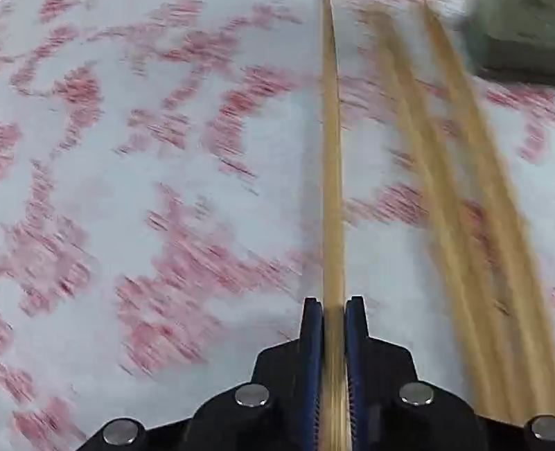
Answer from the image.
Range to the spot at pixel (85, 384) in meters? Just the number.

0.124

The spot at pixel (508, 54) is how far from the camera in meters? Just the number.

0.170

Estimate, in the real 3D scene, the distance from the spot at pixel (85, 384) to the spot at pixel (260, 299). (Unit: meters) Just the number.

0.066

Tell me how far into the scene the spot at pixel (478, 58) sits, measured from the camera. (Unit: meters) Just the number.

0.179

What's nearer the camera in this picture, the spot at pixel (260, 299) or the spot at pixel (283, 39)?

spot at pixel (260, 299)

At what distance from the camera does the spot at pixel (278, 332) appear in meters? Just the number.

0.129

How far into the scene is the spot at pixel (139, 219), counting from the camera in meters? Just the number.

0.155

